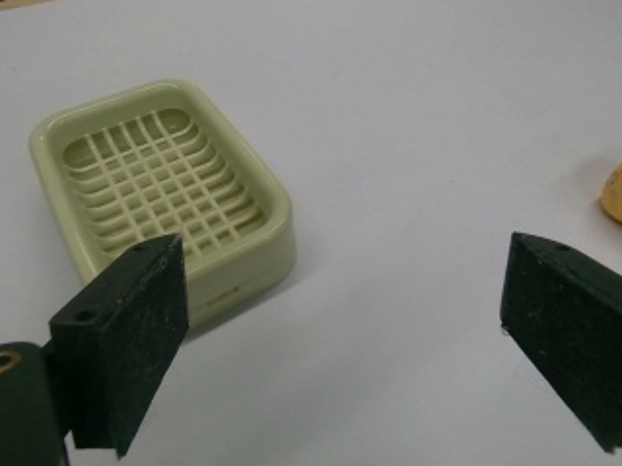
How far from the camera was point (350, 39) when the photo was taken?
0.31m

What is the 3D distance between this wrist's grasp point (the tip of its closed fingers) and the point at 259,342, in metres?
0.07

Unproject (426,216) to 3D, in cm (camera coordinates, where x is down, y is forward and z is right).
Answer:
(-0.8, 21.2, 5.8)

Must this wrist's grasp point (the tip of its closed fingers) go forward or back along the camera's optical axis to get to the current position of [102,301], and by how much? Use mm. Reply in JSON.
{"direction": "back", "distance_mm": 45}

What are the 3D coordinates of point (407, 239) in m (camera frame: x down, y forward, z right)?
(0.003, 0.203, 0.046)

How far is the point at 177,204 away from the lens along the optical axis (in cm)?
19.3

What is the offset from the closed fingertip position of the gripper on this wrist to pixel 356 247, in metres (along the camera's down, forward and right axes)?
(-0.001, 0.085, 0.014)

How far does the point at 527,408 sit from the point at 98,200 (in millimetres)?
196

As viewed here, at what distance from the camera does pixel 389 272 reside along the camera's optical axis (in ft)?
0.63

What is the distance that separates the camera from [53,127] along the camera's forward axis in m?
0.20

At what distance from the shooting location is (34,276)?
0.18m

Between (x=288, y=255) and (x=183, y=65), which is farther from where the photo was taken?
(x=183, y=65)

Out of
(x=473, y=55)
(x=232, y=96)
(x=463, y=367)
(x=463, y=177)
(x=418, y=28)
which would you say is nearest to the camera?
(x=463, y=367)

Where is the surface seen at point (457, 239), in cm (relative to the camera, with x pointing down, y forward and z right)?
(0.3, 20.4, 7.0)

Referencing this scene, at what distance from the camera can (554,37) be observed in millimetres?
324

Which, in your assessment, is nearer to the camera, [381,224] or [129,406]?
[129,406]

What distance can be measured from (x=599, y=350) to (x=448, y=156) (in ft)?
0.60

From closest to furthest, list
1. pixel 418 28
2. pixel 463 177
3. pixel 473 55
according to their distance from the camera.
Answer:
pixel 463 177, pixel 473 55, pixel 418 28

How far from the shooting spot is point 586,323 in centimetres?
7.4

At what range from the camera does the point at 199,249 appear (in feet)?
0.57

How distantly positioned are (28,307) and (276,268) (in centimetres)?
10.5

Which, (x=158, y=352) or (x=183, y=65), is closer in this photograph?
(x=158, y=352)

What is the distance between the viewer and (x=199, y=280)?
154 mm

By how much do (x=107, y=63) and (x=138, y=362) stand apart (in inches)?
10.79

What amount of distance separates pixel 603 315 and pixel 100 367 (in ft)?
0.27

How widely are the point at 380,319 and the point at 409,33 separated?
24.0 centimetres

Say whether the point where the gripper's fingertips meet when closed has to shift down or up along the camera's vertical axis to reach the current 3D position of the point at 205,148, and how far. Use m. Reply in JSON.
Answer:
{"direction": "up", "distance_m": 0.049}
